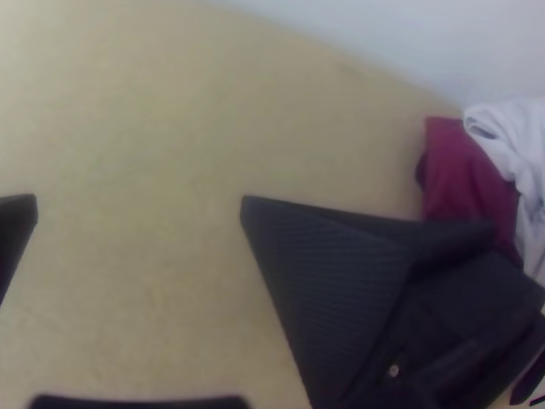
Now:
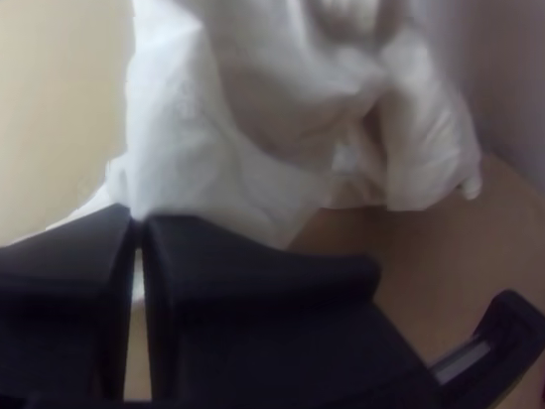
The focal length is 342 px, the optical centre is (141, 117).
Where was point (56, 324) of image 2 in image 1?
on the gripper
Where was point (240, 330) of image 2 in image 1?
on the gripper
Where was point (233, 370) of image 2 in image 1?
on the gripper
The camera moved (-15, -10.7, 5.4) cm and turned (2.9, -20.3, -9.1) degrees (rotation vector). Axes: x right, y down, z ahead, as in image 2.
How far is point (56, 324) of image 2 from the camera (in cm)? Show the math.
Match in image 1: it moves with the camera, so can't triangulate
Depth by eye ≈ 3.7 cm
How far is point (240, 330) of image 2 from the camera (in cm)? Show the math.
Match in image 1: it moves with the camera, so can't triangulate
Depth by eye ≈ 3.6 cm
